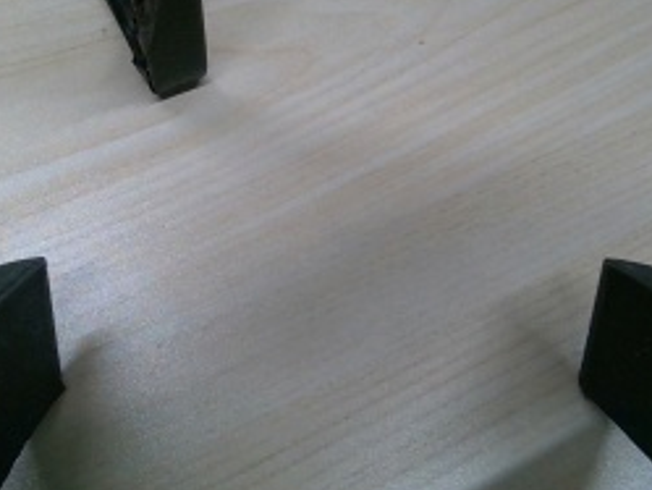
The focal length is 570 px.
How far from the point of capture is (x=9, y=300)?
72mm

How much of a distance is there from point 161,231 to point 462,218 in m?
0.061

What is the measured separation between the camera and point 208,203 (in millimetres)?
115

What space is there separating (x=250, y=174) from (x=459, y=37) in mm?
63

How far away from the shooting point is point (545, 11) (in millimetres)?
147

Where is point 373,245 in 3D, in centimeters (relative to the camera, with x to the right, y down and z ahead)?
(0.9, 0.0, 11.3)

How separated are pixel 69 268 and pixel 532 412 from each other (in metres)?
0.089

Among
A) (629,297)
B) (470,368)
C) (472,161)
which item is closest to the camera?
(629,297)

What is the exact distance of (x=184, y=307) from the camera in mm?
104

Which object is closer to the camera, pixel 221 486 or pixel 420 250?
pixel 221 486

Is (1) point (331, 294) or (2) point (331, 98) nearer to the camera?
(1) point (331, 294)

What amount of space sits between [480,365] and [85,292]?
74 mm

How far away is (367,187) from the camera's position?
120mm

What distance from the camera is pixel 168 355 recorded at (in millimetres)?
100

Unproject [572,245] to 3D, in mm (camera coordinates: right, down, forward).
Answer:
(48, 0, 117)

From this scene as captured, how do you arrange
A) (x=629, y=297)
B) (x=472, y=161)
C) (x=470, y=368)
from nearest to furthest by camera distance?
(x=629, y=297), (x=470, y=368), (x=472, y=161)

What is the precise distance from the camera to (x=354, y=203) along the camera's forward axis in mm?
117

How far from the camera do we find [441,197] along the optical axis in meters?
0.120

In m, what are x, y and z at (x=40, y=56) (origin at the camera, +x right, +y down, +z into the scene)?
(-0.068, -0.045, 0.129)

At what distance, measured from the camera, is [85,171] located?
11.6 centimetres

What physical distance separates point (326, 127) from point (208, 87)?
0.094 ft

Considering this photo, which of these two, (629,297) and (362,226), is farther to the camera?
(362,226)
